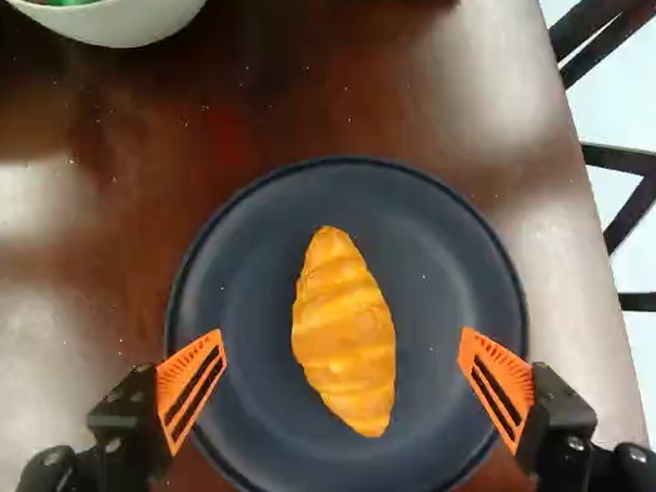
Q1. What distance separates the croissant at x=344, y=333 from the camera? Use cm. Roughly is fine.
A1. 18 cm

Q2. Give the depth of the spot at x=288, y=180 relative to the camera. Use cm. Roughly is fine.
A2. 23 cm

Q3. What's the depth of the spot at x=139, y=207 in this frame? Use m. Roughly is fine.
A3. 0.24 m

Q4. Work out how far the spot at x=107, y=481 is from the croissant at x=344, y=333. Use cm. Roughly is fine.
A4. 12 cm

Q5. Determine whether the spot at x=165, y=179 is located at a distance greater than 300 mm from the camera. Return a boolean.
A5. false

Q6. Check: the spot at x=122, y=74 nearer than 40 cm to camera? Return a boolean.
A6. true

